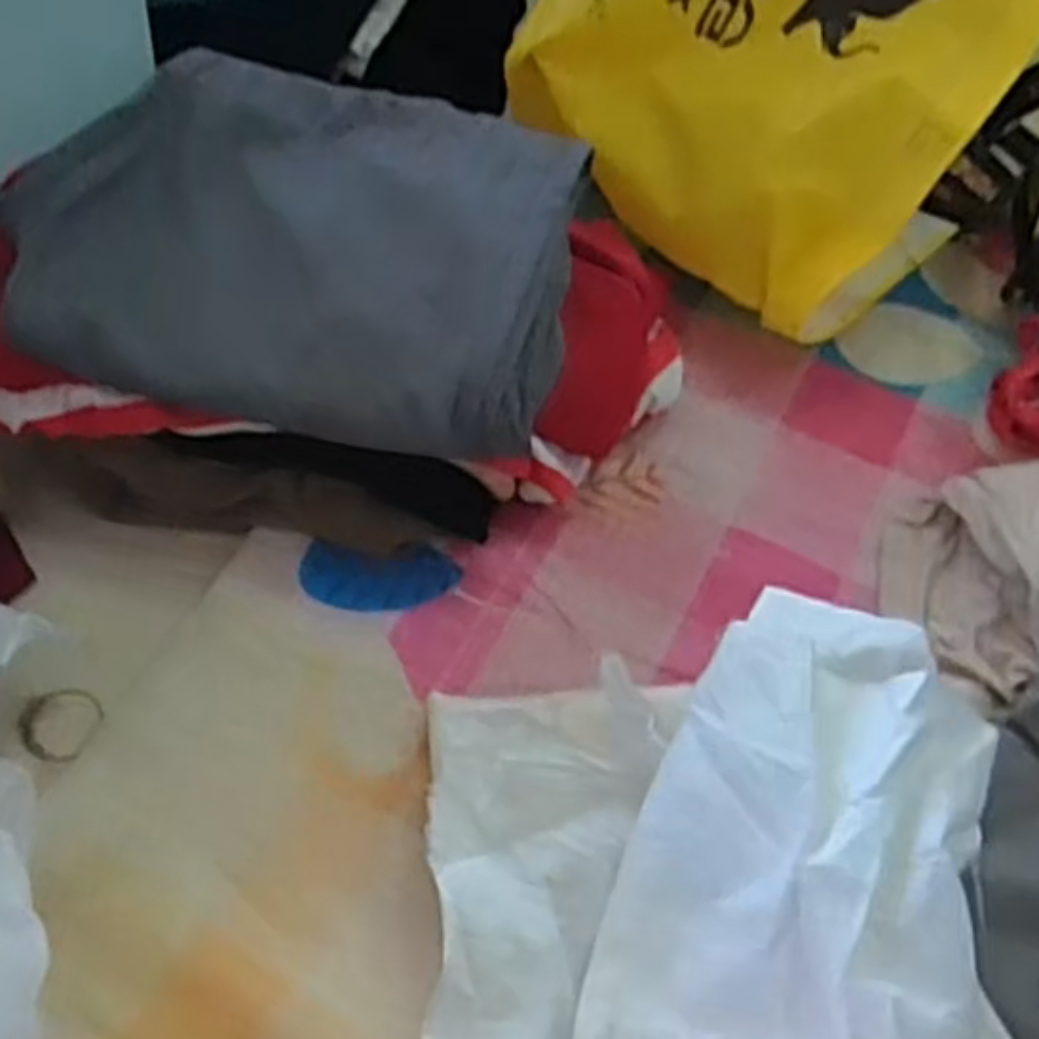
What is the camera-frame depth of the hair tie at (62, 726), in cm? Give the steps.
Edges: (17, 720), (103, 720)
Physical span across the view ≈ 4.7 cm
Span in pixels = 103 - 17 = 86 px
Focal length ≈ 1170 px
Depth = focal length · physical span / span in pixels = 1170 · 4.7 / 86 = 63.9 cm
